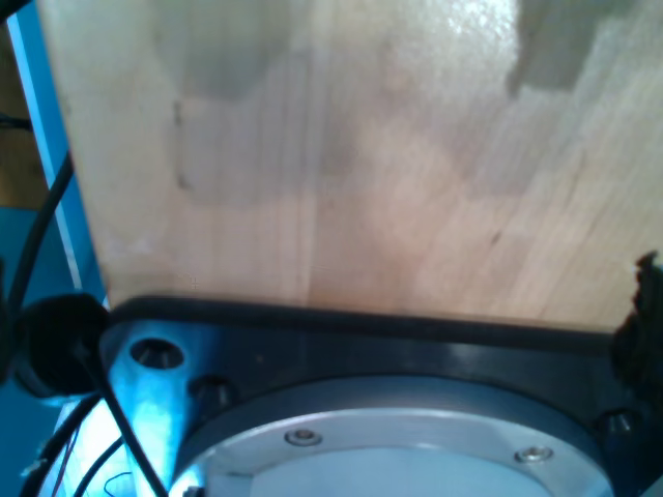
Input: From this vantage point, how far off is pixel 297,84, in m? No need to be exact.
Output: 0.10
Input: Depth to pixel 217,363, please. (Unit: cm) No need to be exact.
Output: 14
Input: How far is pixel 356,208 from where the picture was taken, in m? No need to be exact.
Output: 0.12
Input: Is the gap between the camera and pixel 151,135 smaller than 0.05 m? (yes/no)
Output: No.
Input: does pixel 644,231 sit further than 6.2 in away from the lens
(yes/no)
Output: No.
